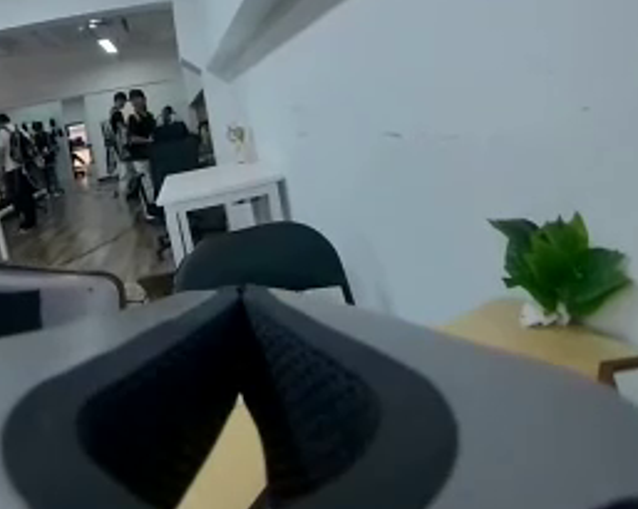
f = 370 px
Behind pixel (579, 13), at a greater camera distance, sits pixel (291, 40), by 34.6 inches.
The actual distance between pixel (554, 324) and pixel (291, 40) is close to 47.3 inches.
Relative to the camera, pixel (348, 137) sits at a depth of 41.7 inches.
